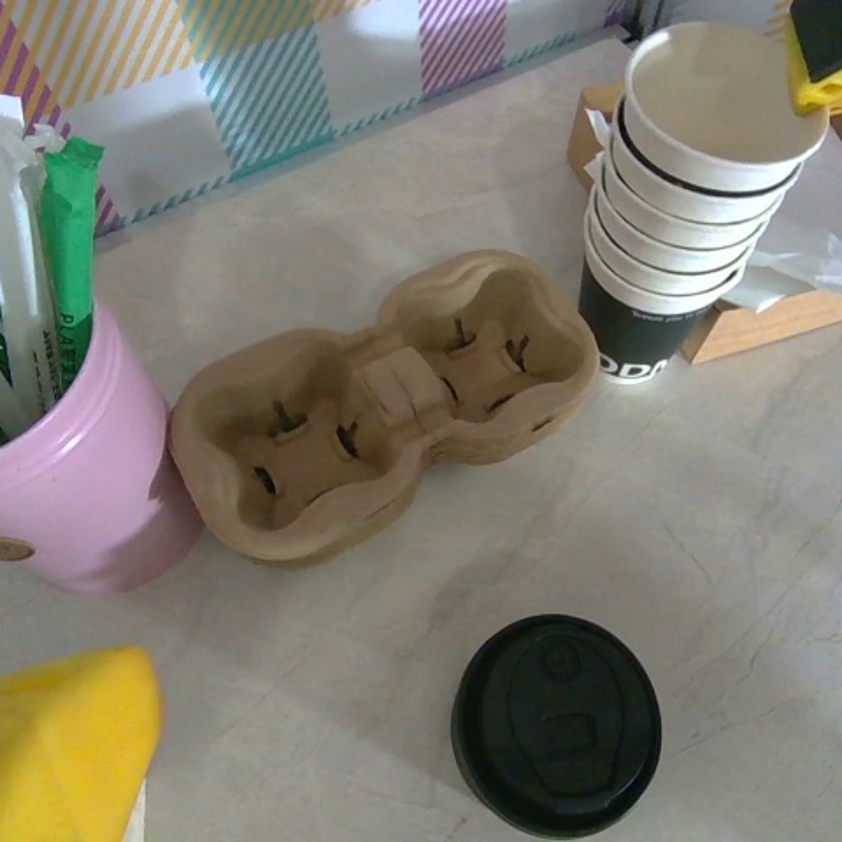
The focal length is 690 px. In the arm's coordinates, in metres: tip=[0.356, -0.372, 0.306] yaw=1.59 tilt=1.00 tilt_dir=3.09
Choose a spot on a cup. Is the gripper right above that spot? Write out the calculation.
Cup: pixel (79, 500)
Spot straight below the gripper: (439, 791)
Error right in the image: about -0.154 m
Error up in the image: about 0.099 m
Image right, in the arm's axes = (cos(yaw), sin(yaw)) = (cos(1.59), sin(1.59)) = (-0.019, 1.000)
Image up, in the arm's axes = (-sin(yaw), cos(yaw)) = (-1.000, -0.019)
Move = error right * image right + error up * image up = -0.154 * (-0.019, 1.000) + 0.099 * (-1.000, -0.019) = (-0.096, -0.156) m
Target = tip + move = (0.356, -0.372) + (-0.096, -0.156) = (0.260, -0.528) m
Length of the move = sqrt((-0.096)^2 + (-0.156)^2) = 0.183 m
Lined up (within 0.02 m)? 0.183 >= 0.02, so no
